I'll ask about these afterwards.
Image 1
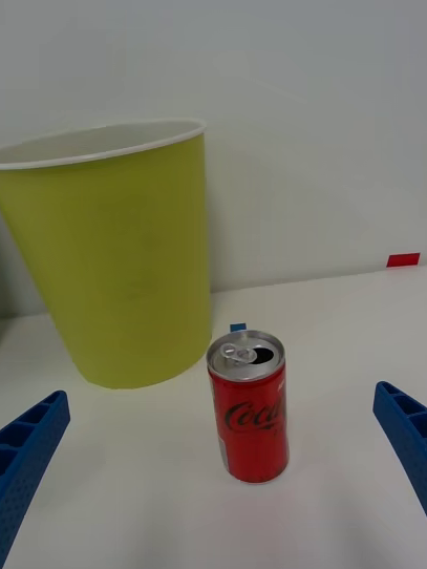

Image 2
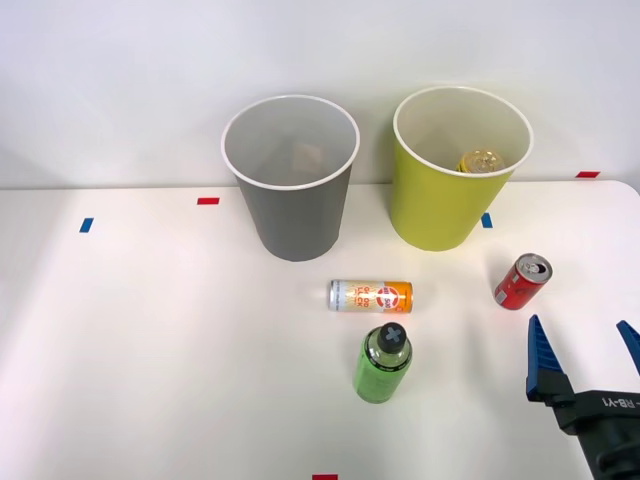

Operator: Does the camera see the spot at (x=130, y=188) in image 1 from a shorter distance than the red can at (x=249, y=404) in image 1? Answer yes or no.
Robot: No.
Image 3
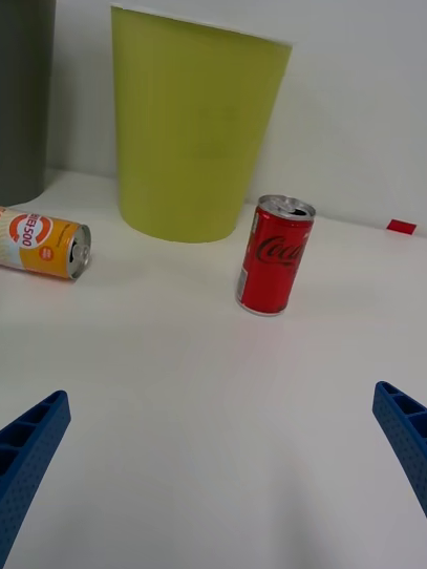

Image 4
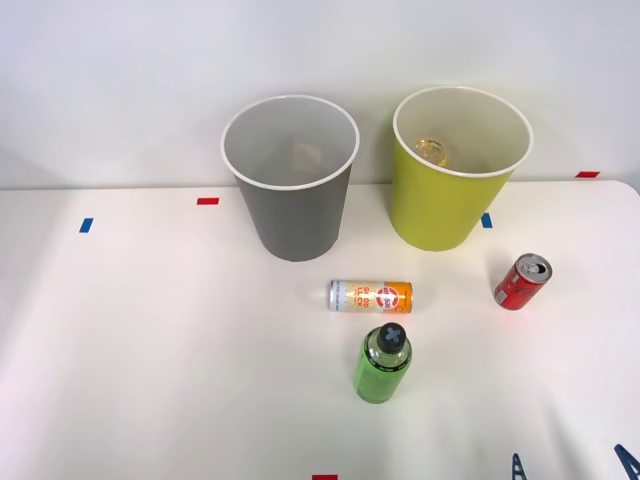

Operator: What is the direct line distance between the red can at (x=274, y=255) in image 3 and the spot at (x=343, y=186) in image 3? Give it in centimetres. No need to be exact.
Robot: 33 cm.
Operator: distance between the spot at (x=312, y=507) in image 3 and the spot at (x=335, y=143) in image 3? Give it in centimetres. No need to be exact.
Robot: 50 cm.
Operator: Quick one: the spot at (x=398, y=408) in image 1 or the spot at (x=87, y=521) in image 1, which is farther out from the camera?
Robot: The spot at (x=87, y=521) in image 1.
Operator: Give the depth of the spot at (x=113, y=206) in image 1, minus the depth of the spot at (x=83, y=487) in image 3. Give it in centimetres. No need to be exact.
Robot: 8 cm.
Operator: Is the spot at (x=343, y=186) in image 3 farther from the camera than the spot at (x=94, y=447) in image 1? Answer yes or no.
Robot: Yes.
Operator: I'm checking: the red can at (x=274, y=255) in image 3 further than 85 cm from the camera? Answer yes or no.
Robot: No.
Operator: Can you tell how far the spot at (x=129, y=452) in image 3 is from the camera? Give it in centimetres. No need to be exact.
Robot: 25 cm.
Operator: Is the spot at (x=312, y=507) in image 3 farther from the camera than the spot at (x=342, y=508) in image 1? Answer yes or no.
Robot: No.
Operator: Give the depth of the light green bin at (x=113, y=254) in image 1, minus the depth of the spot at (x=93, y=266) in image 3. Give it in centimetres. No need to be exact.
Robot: -9 cm.
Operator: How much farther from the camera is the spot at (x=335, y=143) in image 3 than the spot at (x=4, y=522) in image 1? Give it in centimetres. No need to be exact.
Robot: 50 cm.
